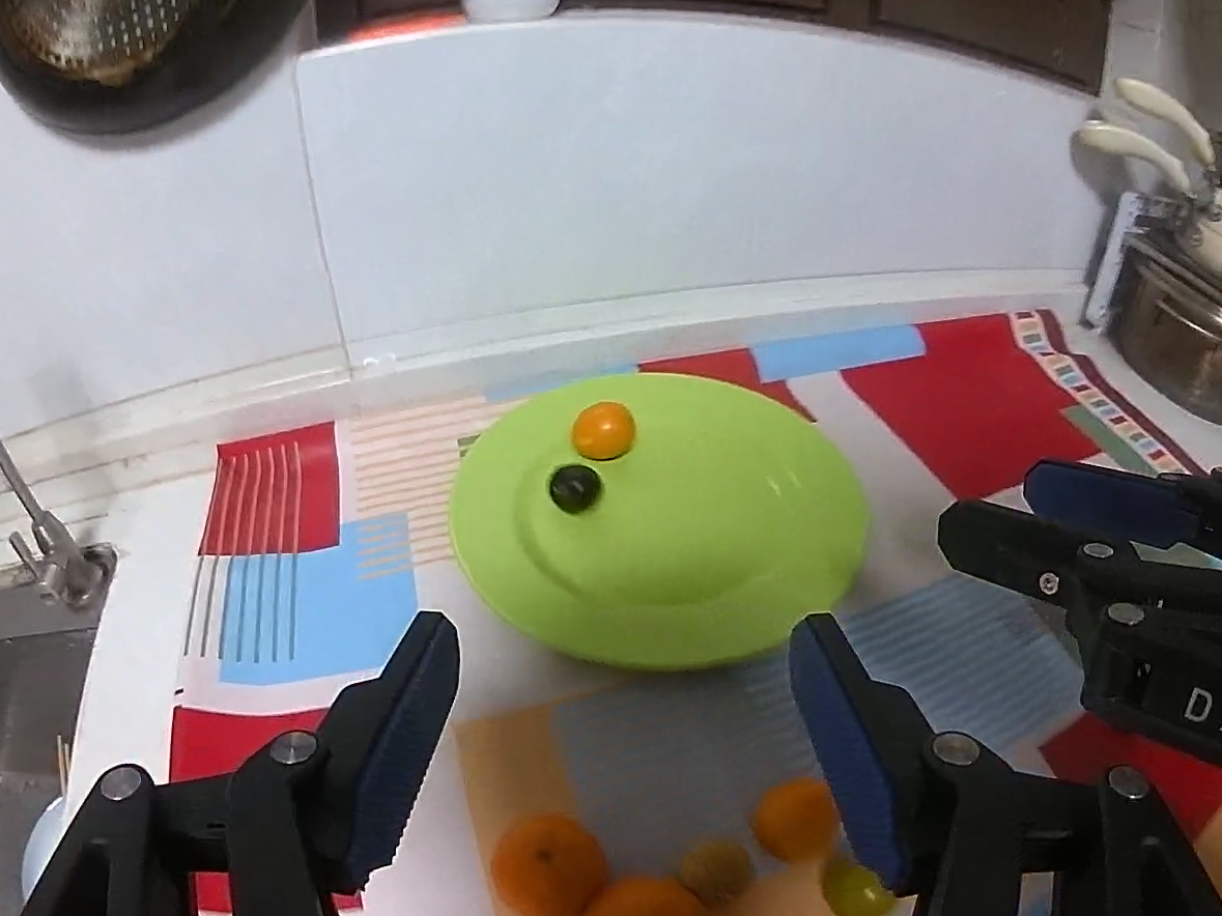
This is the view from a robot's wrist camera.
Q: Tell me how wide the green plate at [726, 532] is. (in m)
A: About 0.215m, judging by the image.
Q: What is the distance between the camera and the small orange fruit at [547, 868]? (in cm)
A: Close to 17.3cm.
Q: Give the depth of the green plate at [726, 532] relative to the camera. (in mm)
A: About 331mm.
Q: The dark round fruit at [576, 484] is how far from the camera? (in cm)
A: The depth is 32.9cm.
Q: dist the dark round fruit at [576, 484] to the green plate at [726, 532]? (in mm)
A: Estimated: 82mm.
